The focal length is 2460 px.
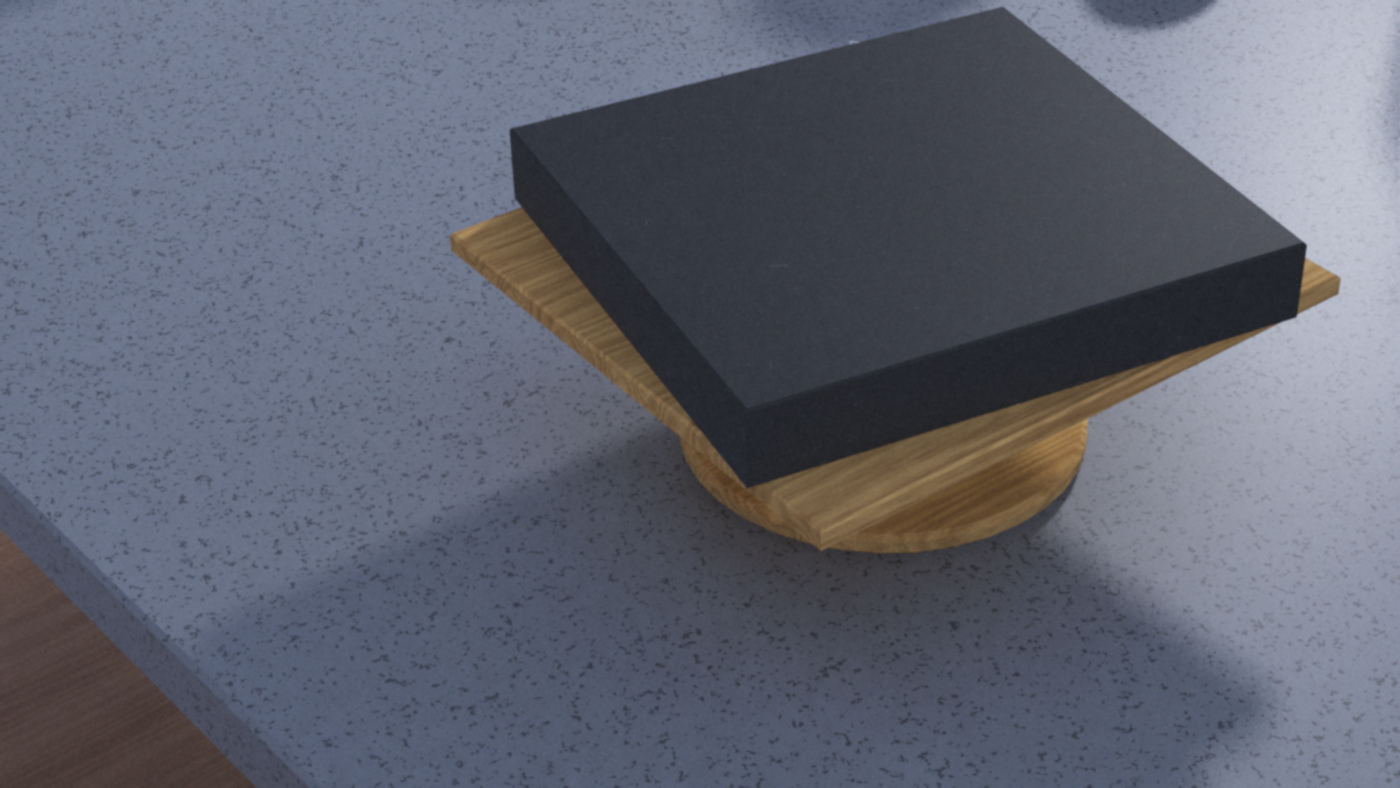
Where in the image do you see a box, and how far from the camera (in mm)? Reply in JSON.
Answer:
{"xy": [896, 238], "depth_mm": 745}

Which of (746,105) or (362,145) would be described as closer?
(746,105)

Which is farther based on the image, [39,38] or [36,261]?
[39,38]

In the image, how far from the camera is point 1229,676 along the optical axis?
0.726 m

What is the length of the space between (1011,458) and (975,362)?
0.105 metres

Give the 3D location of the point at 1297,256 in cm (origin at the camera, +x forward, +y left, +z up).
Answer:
(73.9, -18.0, 4.1)

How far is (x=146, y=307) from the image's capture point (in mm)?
901

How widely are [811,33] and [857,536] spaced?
35.3 centimetres

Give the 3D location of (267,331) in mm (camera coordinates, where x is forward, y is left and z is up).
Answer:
(886, 156, 23)

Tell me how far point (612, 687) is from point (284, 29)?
1.493 feet

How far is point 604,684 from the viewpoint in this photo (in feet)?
2.395

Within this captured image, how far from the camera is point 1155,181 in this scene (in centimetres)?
76.8

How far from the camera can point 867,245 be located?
742 millimetres

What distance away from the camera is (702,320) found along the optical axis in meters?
0.711

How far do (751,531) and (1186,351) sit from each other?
0.150 meters

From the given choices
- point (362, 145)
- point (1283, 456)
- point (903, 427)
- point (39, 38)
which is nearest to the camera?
point (903, 427)

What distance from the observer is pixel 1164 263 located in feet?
2.394

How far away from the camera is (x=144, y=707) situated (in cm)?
163.2
